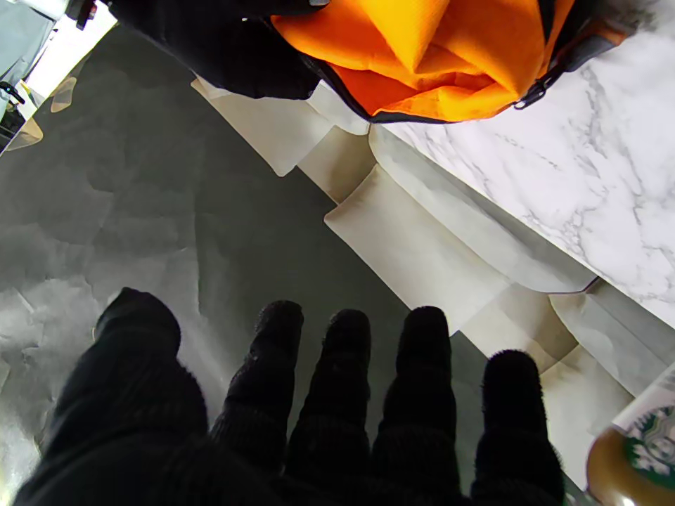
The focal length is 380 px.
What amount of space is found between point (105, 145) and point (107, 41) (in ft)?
0.979

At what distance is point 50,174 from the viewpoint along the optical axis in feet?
2.905

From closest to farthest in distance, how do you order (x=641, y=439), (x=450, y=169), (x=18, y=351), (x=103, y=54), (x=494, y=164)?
1. (x=641, y=439)
2. (x=494, y=164)
3. (x=450, y=169)
4. (x=18, y=351)
5. (x=103, y=54)

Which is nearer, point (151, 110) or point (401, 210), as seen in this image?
point (401, 210)

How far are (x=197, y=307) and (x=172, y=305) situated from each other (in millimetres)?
57

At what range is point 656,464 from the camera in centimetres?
11.1

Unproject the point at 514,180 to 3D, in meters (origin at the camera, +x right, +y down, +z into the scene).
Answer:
(0.155, -0.063, 0.351)

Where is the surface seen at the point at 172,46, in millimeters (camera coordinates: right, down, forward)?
(-109, -136, 251)

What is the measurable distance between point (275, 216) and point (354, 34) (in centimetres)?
49.1

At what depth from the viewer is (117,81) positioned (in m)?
0.895

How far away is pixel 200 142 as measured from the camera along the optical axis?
80.0 cm

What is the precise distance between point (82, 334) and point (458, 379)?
0.744m

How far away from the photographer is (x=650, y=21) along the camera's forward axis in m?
0.154

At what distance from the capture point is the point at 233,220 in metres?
0.740

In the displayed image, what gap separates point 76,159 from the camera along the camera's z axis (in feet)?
2.856

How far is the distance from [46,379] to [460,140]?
919mm

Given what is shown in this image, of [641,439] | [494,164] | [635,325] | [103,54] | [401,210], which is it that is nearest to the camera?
[641,439]

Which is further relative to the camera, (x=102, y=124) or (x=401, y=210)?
(x=102, y=124)

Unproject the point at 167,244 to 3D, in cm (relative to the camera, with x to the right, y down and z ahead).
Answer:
(-34.2, -1.6, 75.3)

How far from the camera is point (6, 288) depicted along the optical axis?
2.811 feet

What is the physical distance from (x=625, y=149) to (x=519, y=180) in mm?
124

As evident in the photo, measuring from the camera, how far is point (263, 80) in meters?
0.282
